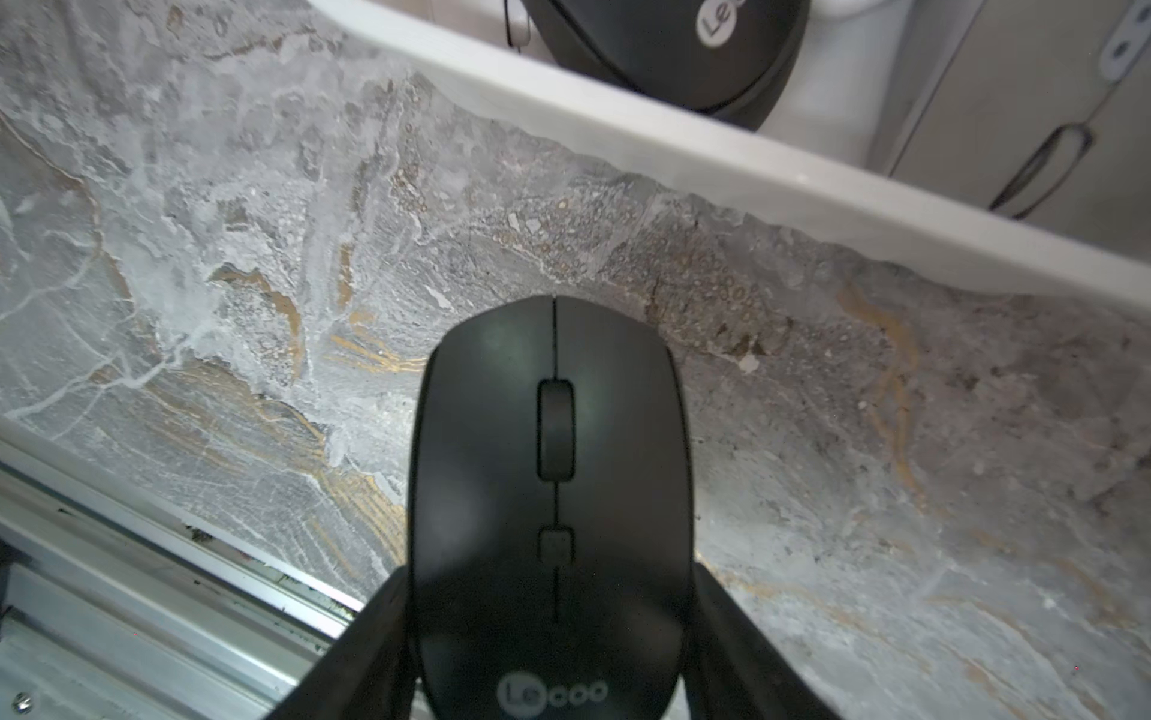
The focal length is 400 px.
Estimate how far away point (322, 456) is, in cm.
16.8
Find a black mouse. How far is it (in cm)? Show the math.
Location: (549, 491)
Edge pixels: (409, 508), (692, 508)
Size in pixels = 692 - 409 = 283 px
Physical size: about 5.6 cm
Depth = focal length * physical size / size in pixels = 400 * 5.6 / 283 = 7.9 cm
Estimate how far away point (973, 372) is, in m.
0.129
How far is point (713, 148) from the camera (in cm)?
6.9
